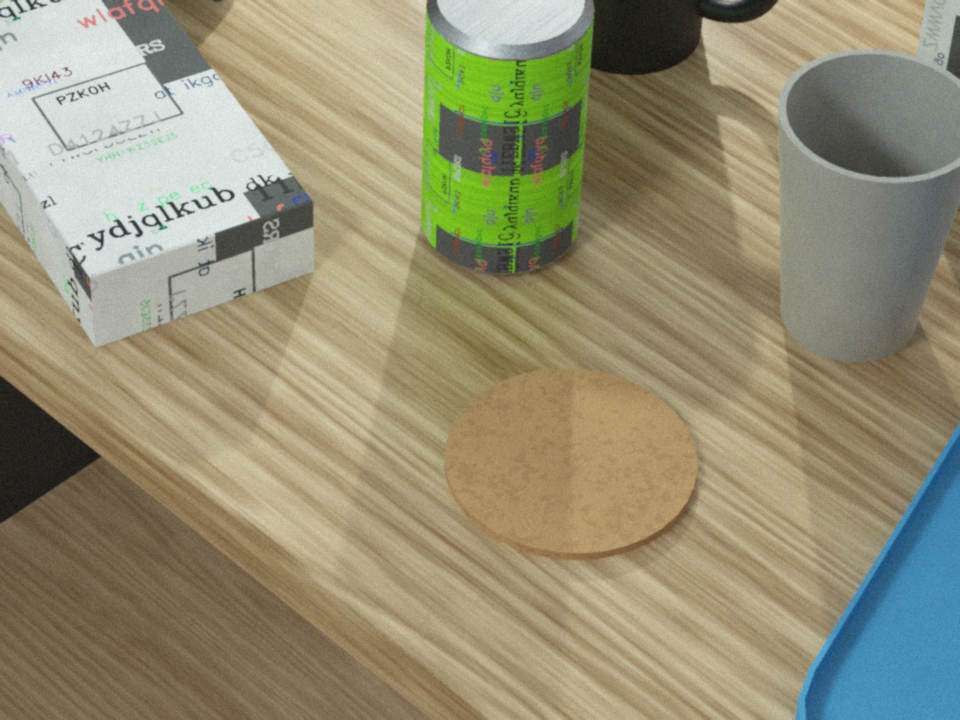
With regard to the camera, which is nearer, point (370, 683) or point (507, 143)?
point (507, 143)

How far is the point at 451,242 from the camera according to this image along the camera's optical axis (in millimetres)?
1230

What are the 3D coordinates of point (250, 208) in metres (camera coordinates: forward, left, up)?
(1.204, 0.092, 0.061)

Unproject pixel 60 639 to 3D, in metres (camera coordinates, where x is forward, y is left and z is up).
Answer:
(1.964, 0.275, -0.183)

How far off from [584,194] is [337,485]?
0.649ft

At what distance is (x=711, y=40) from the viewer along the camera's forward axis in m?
1.353

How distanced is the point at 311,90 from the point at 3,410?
2.326 feet

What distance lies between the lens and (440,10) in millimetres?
1167

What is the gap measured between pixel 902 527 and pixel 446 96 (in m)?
0.245

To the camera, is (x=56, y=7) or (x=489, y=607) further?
(x=56, y=7)

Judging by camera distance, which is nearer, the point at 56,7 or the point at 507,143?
the point at 507,143

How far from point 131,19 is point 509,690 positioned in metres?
0.371

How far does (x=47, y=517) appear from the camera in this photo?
2040mm

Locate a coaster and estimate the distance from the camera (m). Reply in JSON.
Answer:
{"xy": [570, 464], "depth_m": 1.159}

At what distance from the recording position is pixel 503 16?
3.823 feet

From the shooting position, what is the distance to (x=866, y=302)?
1.181 metres

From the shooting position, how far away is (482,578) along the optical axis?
112.2cm

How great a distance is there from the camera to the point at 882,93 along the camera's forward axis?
1.191 m
